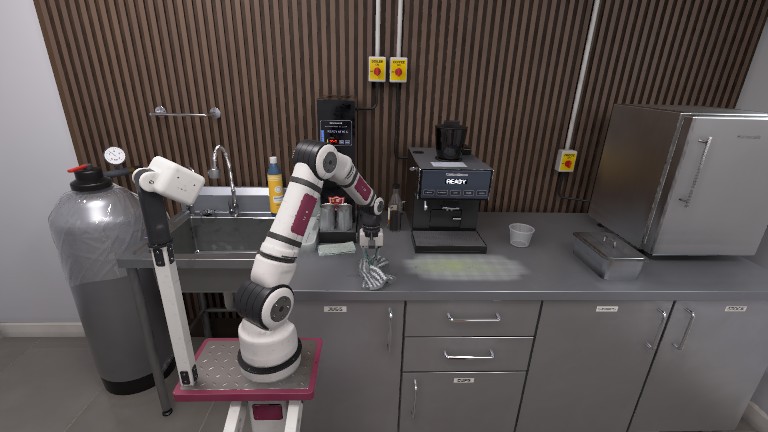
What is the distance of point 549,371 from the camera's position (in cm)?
147.0

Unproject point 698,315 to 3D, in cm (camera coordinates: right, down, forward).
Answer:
(118.7, 37.5, 139.7)

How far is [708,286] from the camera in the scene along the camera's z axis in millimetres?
1374

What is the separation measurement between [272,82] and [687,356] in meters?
2.134

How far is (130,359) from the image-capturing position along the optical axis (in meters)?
1.808

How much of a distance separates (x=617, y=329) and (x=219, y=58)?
2061mm

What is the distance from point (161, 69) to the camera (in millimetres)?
1737

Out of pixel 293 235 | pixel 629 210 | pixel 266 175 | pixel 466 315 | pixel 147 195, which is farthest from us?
pixel 266 175

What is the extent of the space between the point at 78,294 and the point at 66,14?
124.6 cm

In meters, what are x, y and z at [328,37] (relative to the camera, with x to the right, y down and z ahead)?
(-0.259, -0.833, 1.729)

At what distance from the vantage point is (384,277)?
1303 millimetres

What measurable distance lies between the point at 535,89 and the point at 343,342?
1503mm

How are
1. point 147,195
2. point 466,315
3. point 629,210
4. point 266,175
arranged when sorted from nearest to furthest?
point 147,195 → point 466,315 → point 629,210 → point 266,175

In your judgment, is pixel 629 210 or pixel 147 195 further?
pixel 629 210

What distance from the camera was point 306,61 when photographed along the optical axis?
174.8 centimetres

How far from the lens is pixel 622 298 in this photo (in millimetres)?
1338

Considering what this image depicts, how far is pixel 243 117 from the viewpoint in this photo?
72.44 inches

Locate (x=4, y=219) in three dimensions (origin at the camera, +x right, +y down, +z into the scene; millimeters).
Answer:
(-2043, 19, 1994)

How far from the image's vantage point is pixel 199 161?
1915 millimetres

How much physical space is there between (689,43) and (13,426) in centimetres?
365.8

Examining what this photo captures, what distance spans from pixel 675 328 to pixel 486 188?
888mm

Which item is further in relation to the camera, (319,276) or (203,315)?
(203,315)
